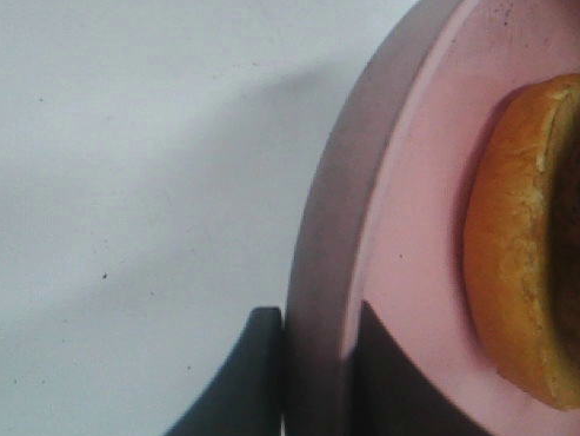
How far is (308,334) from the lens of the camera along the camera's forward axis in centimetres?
9.9

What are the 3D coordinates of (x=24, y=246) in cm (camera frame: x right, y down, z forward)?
(-9.5, 1.0, 21.3)

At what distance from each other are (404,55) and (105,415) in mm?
206

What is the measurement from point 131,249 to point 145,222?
0.012 metres

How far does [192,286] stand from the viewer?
266 mm

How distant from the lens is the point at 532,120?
0.161 meters

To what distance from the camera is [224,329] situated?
282mm

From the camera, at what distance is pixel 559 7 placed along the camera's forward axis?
0.160 metres

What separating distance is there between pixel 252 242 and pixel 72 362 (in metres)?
0.093

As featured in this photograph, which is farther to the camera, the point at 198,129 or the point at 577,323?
the point at 198,129

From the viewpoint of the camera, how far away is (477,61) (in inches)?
6.15

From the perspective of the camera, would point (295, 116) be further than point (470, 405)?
Yes

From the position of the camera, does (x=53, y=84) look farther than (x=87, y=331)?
No

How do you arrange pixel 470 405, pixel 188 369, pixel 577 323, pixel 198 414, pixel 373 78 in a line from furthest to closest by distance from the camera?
1. pixel 188 369
2. pixel 470 405
3. pixel 577 323
4. pixel 373 78
5. pixel 198 414

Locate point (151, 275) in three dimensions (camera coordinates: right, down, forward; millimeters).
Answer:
(-58, 24, 250)

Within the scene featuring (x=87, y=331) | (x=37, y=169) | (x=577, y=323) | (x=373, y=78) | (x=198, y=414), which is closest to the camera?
(x=198, y=414)

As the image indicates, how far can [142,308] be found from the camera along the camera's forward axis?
25.2cm

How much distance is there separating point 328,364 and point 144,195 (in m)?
0.163

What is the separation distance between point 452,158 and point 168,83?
126 mm

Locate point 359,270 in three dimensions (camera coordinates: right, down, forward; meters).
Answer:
(0.011, 0.008, 0.094)

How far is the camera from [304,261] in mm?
105

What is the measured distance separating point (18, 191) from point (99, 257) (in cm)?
4.0

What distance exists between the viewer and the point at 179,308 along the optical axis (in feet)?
0.866
